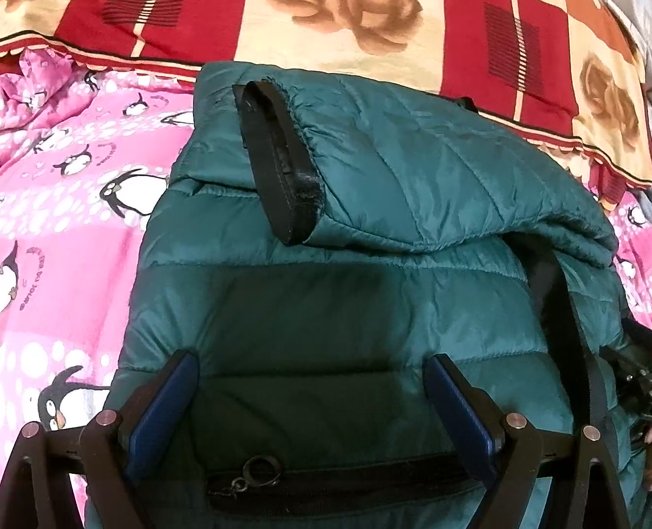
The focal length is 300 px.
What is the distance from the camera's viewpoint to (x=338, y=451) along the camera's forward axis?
0.09 metres

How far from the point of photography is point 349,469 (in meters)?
0.08

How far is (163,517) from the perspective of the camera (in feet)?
0.19

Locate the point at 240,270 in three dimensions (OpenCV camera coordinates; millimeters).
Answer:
(-34, 2, 118)

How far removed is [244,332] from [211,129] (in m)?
0.14

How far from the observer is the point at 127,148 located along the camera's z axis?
211 mm

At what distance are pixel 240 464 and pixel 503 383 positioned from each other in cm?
10.7

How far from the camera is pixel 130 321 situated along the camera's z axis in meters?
0.10

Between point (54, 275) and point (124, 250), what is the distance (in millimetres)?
46

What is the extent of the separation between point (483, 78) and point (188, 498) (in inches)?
20.40

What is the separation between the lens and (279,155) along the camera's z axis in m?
0.12

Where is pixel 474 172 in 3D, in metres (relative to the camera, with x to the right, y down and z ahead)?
(0.080, -0.050, 0.145)

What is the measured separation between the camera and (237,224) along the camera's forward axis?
13.1 cm

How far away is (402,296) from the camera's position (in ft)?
0.42

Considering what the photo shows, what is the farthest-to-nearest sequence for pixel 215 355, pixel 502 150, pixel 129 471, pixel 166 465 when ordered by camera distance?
pixel 502 150, pixel 215 355, pixel 166 465, pixel 129 471

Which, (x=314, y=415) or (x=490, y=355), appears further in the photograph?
(x=490, y=355)

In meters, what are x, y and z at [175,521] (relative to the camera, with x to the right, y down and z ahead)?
(-0.045, 0.078, 0.059)

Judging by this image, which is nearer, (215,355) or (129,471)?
(129,471)

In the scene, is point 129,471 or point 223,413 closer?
point 129,471

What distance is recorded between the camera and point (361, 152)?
0.405 feet

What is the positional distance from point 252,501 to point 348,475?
3.2cm

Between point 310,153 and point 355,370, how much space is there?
0.09 m

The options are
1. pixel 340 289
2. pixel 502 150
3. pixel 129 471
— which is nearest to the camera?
pixel 129 471
